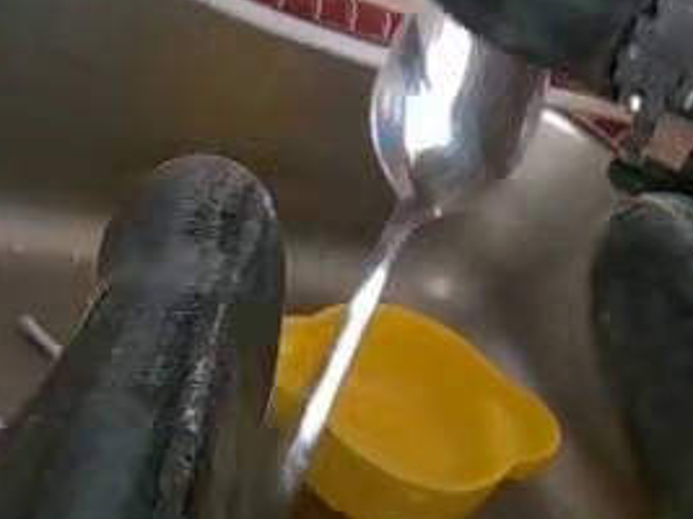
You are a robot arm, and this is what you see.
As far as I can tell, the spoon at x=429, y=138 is 0.240 m from the camera.
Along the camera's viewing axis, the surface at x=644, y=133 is 0.230 m out.
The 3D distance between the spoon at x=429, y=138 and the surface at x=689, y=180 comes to 0.059 m.
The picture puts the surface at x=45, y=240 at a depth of 0.482 m.
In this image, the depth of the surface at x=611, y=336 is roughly 0.096 m.
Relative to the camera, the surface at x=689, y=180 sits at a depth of 0.229 m.
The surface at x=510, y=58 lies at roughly 0.228 m from the camera.
